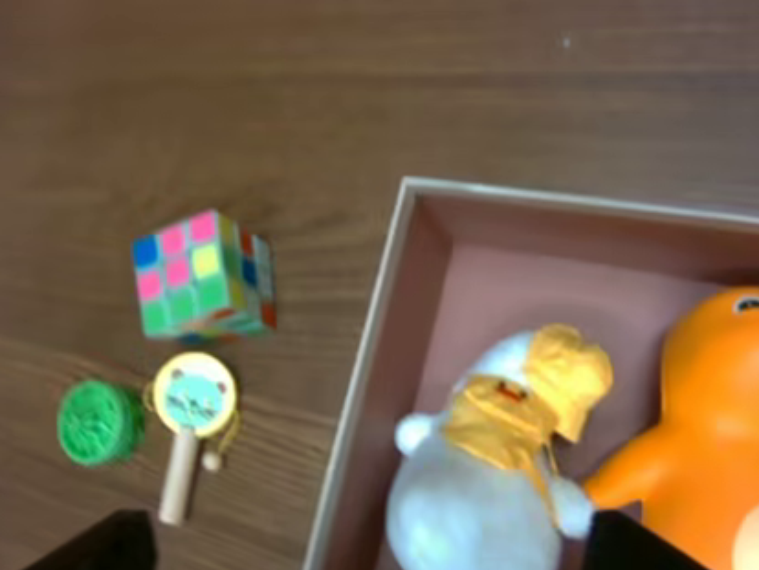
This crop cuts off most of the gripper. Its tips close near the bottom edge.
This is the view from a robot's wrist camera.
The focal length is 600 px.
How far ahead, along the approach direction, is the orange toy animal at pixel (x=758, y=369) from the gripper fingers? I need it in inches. 5 in
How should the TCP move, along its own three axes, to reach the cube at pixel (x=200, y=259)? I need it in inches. left 3 in, then down 1 in, then forward 9 in
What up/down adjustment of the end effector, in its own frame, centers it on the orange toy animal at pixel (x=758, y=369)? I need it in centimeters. down 3 cm
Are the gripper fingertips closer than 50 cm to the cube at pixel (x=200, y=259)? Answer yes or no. yes
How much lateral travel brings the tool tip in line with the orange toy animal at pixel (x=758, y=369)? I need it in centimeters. right 14 cm
